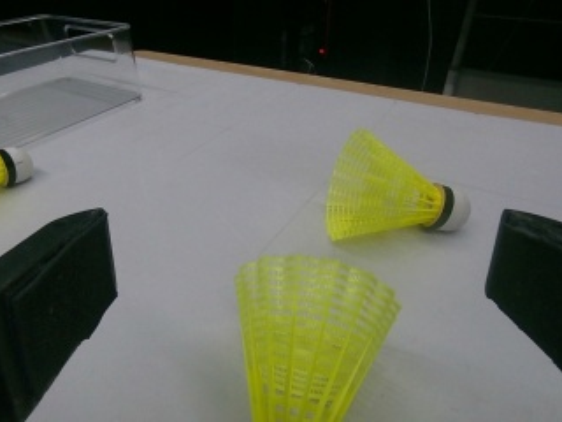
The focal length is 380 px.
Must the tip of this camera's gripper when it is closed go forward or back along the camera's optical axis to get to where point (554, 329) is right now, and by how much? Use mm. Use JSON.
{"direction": "back", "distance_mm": 37}

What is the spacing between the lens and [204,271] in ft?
0.679

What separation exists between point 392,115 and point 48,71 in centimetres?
32.1

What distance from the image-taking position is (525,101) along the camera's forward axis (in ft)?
4.657

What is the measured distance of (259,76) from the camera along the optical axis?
0.501 meters

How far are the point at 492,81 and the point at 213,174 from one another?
1.490 meters

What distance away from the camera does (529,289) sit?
0.261 ft

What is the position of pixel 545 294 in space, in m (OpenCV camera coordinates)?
(0.052, 0.016, 0.076)

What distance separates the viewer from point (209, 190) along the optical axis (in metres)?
0.271

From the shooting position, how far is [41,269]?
0.059 metres

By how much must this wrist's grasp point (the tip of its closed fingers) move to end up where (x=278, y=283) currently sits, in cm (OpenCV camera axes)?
(-0.6, 1.8, 1.7)

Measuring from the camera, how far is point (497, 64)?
1.405m

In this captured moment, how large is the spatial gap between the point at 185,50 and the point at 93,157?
3.819ft

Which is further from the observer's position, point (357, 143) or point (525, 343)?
point (357, 143)

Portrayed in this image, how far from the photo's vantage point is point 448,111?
38.9cm

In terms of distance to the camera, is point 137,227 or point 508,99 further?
point 508,99

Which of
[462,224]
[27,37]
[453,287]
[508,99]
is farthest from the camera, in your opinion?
[508,99]

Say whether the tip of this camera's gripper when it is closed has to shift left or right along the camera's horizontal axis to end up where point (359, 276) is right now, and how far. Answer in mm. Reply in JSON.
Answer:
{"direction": "right", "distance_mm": 21}

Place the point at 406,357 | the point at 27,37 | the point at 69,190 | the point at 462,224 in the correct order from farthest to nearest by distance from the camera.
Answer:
the point at 27,37, the point at 69,190, the point at 462,224, the point at 406,357

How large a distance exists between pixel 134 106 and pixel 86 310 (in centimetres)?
37.8

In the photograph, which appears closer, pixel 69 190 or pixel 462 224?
pixel 462 224

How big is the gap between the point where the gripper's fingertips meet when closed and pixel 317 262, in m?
0.021

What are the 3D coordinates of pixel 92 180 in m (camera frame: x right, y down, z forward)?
(-0.143, -0.023, 0.283)

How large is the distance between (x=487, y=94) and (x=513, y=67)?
11.7 centimetres

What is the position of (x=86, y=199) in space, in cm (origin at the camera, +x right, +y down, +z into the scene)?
(-13.7, -0.8, 26.3)

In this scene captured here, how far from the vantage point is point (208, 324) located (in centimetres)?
17.9

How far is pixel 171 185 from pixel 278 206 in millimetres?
83
